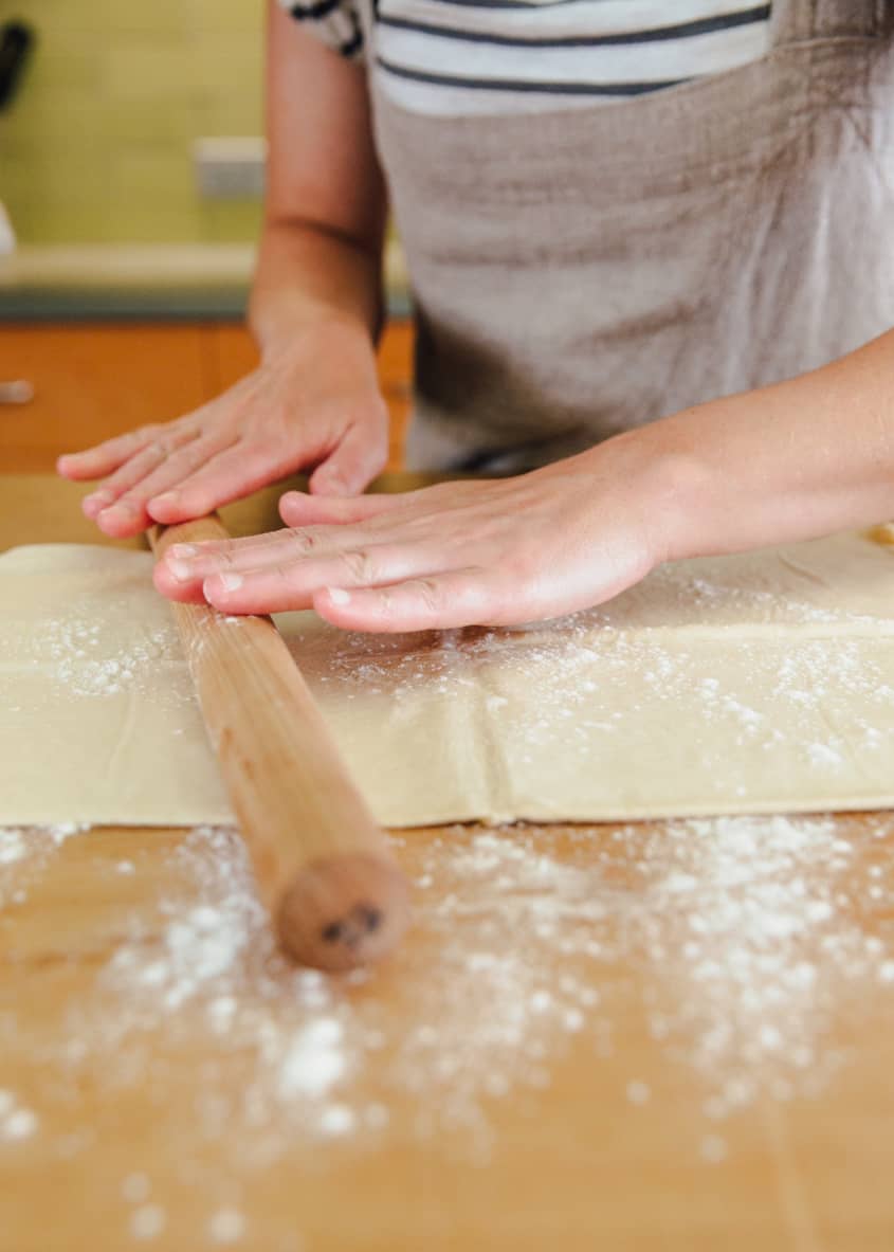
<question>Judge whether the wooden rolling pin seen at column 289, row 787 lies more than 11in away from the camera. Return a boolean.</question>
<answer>true</answer>
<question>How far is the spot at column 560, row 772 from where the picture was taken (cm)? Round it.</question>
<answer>72</answer>
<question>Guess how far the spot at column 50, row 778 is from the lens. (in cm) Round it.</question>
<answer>72</answer>
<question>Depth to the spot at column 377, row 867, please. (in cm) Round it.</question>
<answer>59</answer>
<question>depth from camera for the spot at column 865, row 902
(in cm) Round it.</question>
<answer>65</answer>
